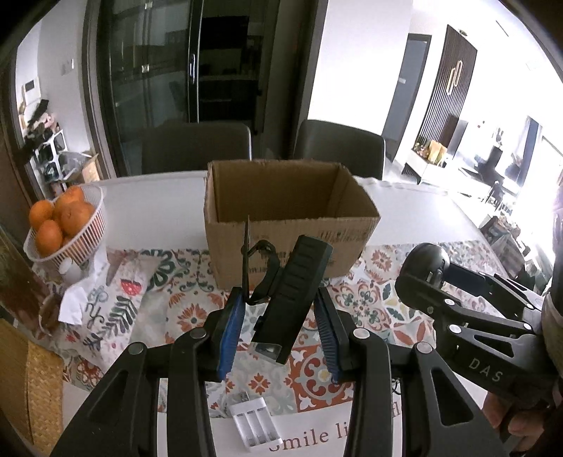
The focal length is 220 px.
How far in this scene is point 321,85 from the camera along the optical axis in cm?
109.3

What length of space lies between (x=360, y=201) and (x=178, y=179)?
486 mm

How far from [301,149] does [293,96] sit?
0.858 metres

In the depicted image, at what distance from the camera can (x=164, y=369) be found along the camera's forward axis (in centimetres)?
6.1

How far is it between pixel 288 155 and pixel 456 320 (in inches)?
65.73

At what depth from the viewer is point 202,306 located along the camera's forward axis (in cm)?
32.0

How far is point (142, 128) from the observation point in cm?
120.4

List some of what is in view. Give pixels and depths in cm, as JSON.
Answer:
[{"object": "open brown cardboard box", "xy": [292, 225], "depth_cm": 25.8}, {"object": "folded leaf-print cloth", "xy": [113, 299], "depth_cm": 23.9}, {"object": "white three-slot battery holder", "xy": [255, 424], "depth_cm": 20.2}, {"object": "clip-like hook", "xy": [272, 274], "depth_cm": 11.6}]

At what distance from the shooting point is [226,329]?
0.268ft

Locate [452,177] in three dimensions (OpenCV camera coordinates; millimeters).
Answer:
(2351, -841, 2151)

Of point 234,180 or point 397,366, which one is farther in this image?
point 234,180

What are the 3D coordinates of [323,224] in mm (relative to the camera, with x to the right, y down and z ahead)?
(55, -18, 266)

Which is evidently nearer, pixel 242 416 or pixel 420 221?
pixel 242 416

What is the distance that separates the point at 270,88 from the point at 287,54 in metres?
0.292

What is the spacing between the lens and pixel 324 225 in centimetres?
26.8

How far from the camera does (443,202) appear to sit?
676 mm

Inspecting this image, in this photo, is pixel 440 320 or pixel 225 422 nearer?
pixel 440 320

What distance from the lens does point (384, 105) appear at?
1.202m
